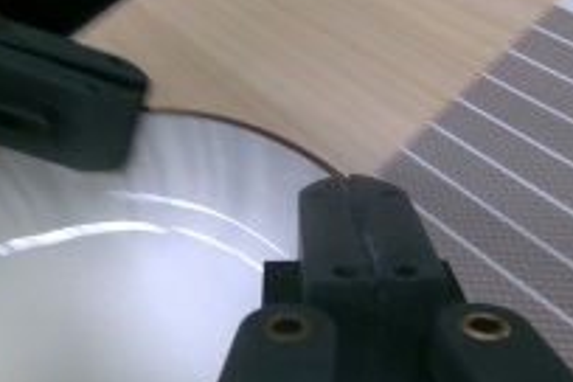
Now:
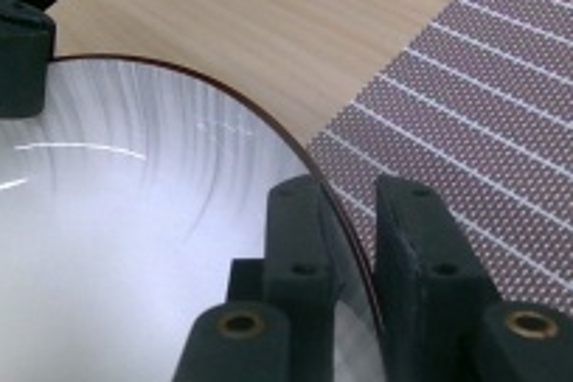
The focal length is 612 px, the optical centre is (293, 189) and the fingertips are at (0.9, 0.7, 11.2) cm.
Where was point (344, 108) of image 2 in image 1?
[393, 152]
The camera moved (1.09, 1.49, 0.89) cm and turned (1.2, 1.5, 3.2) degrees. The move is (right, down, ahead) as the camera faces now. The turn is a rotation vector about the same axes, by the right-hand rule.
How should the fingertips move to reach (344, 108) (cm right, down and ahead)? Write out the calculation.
Match in image 1: (393, 152)
Lens distortion: small
With the camera's turn undone = (393, 152) rotated by (-1.2, -1.5, -3.2) degrees = (375, 160)
Shift in y = 160 - 108 = 52 px
Pixels from centre = 160 - 189 = -29 px
Depth = (focal length * move down - pixels from centre * move ahead) / shift = (612 * 1.49 - (-29) * 0.89) / 52 = (911.88 - (-25.81)) / 52 = 937.69 / 52 = 18.0 cm
Right of the camera = (x - centre x) * depth / focal length = (344 - 293) * 18.0 / 612 = 1.5 cm
Down from the camera = (y - centre y) * depth / focal length = (108 - 189) * 18.0 / 612 = -2.4 cm
Offset = (right, down, depth) - fingertips = (1.5, -2.4, 18.0) - (0.9, 0.7, 11.2) = (0.6, -3.1, 6.8) cm
Between the fingers? no
